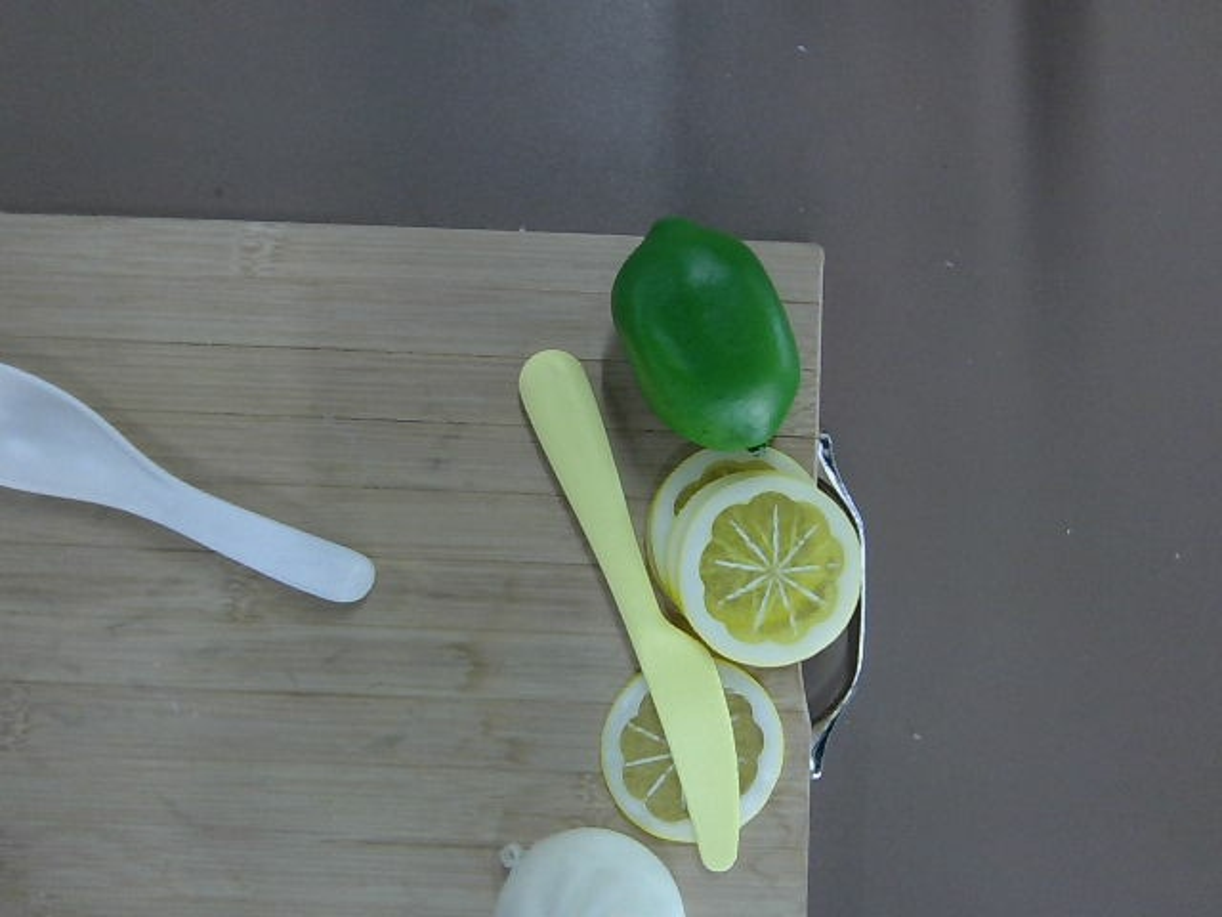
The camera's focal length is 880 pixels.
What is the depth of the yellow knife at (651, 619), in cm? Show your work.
Physical span ~ 16.8 cm
Edges: (546, 349), (738, 839)
Span in pixels = sqrt((738 - 546)**2 + (839 - 349)**2) = 526 px
Distance = focal length * physical span / span in pixels = 880 * 16.8 / 526 = 28.1 cm
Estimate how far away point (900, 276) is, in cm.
31.0
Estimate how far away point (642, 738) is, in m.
0.282
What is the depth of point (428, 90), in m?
0.309
